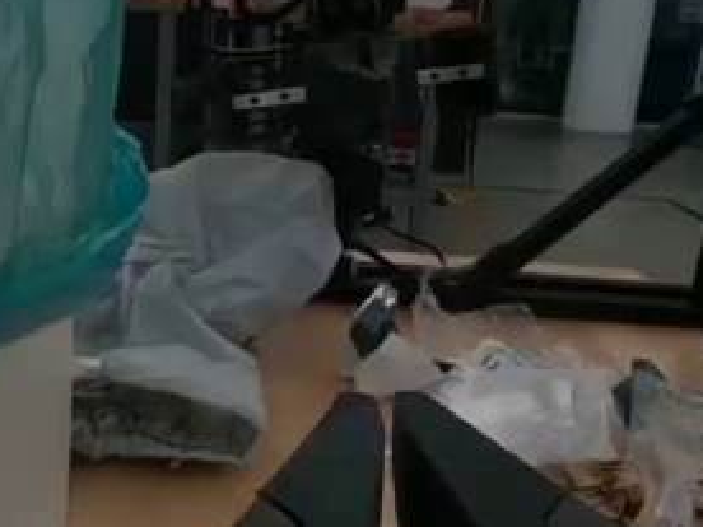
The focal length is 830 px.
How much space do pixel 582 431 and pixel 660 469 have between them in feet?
0.162

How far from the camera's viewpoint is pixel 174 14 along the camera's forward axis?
275.0 centimetres

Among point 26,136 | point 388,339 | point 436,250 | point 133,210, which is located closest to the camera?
point 26,136

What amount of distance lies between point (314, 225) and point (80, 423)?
0.833 ft

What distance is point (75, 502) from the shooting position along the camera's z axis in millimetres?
408

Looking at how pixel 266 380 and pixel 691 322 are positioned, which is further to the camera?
pixel 691 322

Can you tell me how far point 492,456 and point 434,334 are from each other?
23.65 inches

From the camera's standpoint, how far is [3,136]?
0.232 meters

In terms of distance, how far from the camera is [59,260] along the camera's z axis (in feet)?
0.866

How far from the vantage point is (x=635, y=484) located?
0.476m

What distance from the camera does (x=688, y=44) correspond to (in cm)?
529.7

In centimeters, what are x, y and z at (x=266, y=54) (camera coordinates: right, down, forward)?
(-5.8, -14.0, 55.4)

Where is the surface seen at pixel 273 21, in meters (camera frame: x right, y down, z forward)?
(-0.057, -0.175, 0.598)

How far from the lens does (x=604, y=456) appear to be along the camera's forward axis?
49.0 cm

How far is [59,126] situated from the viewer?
0.262 meters

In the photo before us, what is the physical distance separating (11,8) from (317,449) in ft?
0.633

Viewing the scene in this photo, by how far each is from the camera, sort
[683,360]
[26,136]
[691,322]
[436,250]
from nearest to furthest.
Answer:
1. [26,136]
2. [683,360]
3. [691,322]
4. [436,250]

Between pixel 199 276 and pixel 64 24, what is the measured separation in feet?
1.064

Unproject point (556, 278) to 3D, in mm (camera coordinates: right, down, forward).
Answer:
(200, 16, 818)

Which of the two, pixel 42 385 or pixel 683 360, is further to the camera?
pixel 683 360

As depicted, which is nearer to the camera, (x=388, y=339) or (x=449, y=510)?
(x=449, y=510)

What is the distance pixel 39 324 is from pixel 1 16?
9.1cm

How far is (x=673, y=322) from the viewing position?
2.537 feet
